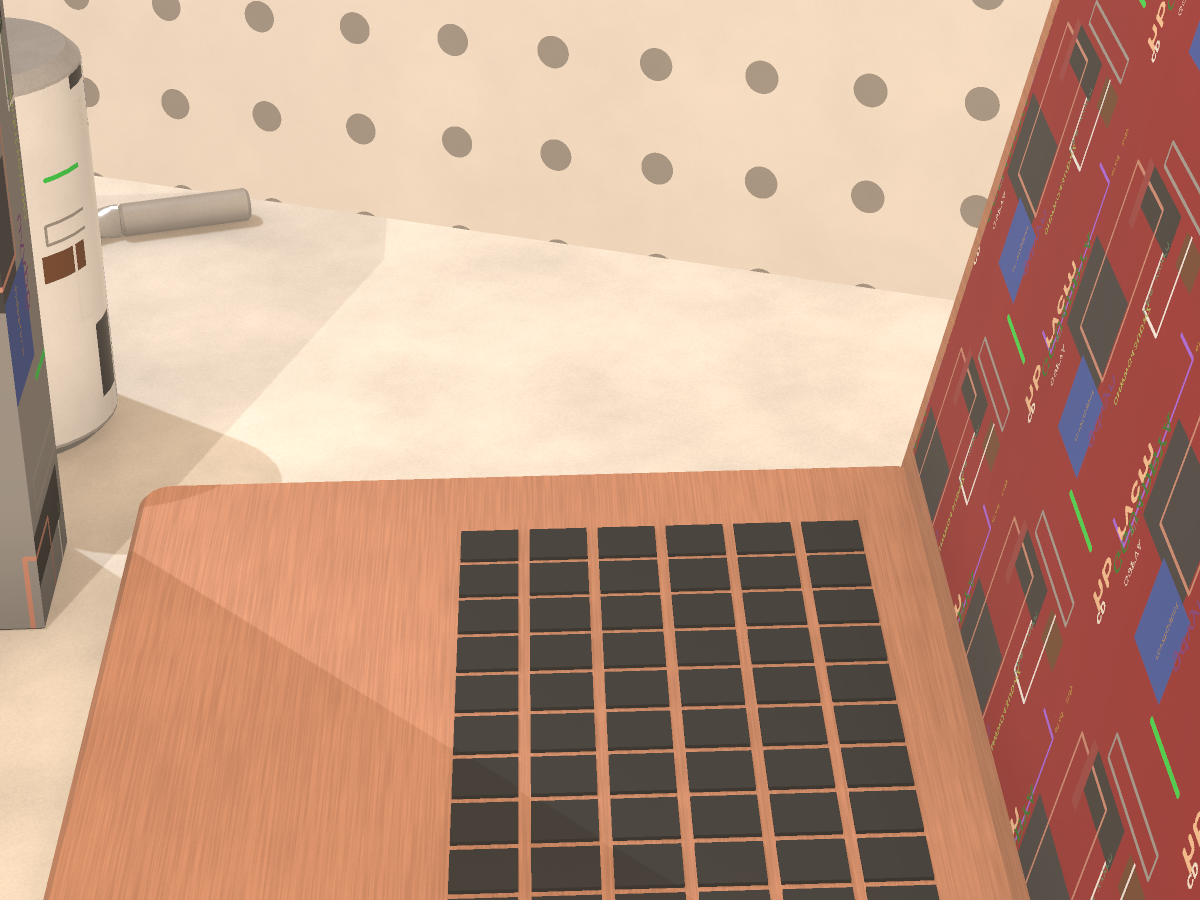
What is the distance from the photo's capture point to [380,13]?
1.318m

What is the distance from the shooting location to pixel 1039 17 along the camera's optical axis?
47.20 inches

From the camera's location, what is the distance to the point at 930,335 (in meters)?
0.942

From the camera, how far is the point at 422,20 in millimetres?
1311

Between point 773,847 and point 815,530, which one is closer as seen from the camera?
point 773,847

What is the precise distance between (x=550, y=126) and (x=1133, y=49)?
2.106 ft

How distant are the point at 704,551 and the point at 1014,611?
0.123 meters

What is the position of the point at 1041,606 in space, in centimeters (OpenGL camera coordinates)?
(10.3, -3.6, -67.2)

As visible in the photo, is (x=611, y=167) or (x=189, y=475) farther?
(x=611, y=167)

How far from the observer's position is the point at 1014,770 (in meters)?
0.667

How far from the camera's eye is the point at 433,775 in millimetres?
700

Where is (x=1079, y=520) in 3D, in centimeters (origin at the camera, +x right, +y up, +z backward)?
(10.9, -1.6, -65.6)

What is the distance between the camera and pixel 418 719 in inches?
28.42

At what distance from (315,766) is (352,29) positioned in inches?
26.81

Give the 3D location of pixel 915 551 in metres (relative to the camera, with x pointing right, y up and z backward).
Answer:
(0.087, -0.028, -0.792)

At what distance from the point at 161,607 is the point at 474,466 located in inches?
5.07

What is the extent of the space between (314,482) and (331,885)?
0.646 ft

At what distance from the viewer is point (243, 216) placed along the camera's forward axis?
1032 millimetres

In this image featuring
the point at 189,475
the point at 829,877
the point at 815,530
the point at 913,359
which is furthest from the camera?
the point at 913,359

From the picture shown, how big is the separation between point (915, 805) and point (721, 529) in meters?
0.141

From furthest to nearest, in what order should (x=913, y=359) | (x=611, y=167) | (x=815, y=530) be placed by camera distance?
(x=611, y=167)
(x=913, y=359)
(x=815, y=530)

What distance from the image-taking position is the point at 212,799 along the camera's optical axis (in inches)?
27.25

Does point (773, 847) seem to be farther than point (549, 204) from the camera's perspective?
No
